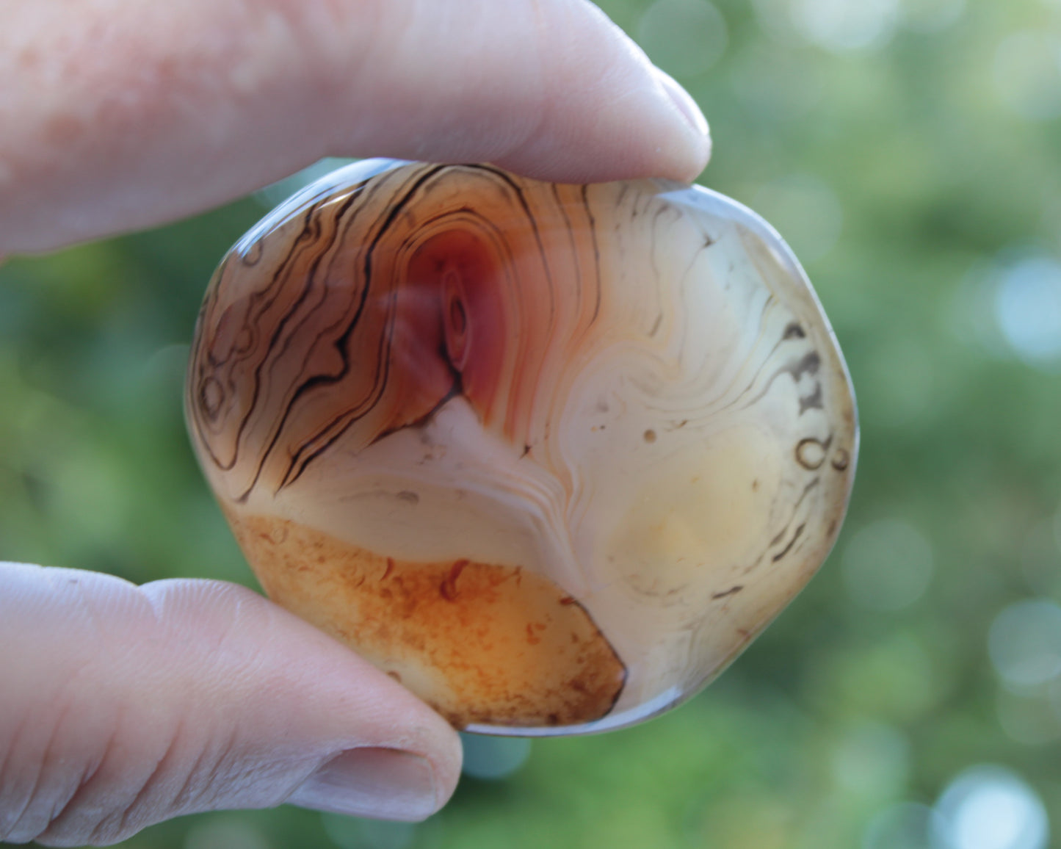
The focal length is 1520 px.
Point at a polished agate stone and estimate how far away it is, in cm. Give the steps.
Position in the image: (521, 431)
Endpoints: (192, 352), (839, 510)
Size in pixels = sqrt((839 - 192)^2 + (510 - 352)^2) = 666 px
Real size ≈ 5.0 cm
Distance = focal length * real size / size in pixels = 1520 * 5.0 / 666 = 11.4 cm
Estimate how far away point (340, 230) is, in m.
0.114
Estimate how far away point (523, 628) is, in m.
0.116
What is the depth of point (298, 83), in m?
0.100
